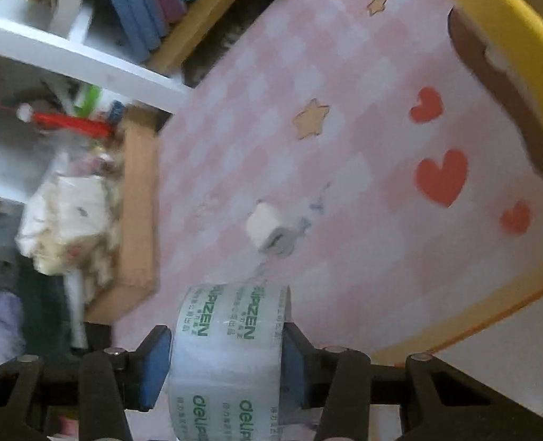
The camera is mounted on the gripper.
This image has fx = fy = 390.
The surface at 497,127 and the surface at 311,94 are 16.3 centimeters apart.
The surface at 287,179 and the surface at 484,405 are 25.8 centimeters apart.
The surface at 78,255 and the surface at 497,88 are 48.7 centimeters apart.
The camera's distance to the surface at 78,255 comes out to 47.2 centimeters.
